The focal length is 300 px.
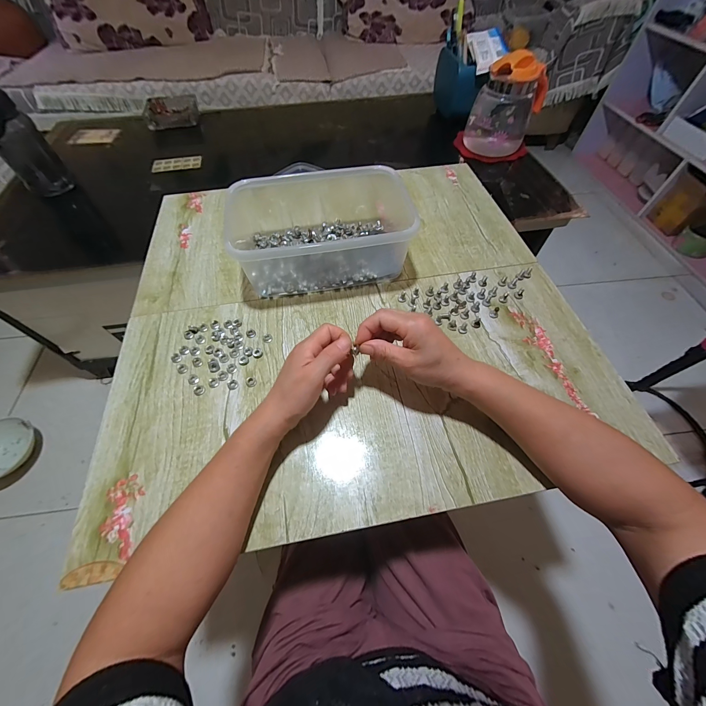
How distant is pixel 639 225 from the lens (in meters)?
1.293

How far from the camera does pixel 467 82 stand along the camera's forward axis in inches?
30.74

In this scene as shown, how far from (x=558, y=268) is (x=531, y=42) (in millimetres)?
1008

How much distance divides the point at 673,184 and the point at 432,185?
134.3 centimetres

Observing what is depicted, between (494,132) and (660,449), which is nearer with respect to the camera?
(660,449)

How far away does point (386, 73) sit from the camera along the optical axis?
1.252m

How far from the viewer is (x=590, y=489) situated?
0.262 meters

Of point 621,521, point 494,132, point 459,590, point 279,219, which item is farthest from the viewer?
point 494,132

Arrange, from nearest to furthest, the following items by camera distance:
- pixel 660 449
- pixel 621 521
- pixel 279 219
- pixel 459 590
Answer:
pixel 621 521, pixel 660 449, pixel 459 590, pixel 279 219

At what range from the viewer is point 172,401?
348 mm

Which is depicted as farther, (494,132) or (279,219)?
(494,132)

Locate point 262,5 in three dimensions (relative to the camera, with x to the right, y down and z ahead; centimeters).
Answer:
(-44.1, -169.4, 146.7)

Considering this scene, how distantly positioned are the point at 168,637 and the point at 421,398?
0.291m

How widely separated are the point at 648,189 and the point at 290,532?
1894 mm

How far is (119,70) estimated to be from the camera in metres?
1.219

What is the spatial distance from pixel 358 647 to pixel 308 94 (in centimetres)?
173.0

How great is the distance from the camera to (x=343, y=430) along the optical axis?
0.331 meters

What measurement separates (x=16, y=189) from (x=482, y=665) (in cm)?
126.1

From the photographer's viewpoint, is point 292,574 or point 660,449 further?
point 292,574

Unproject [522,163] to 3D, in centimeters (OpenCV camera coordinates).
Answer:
(44.0, -49.0, 78.0)

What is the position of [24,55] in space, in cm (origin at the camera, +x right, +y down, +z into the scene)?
(-144.9, -131.1, 132.7)

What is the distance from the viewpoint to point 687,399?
3.394 ft

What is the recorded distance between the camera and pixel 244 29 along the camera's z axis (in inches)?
58.78
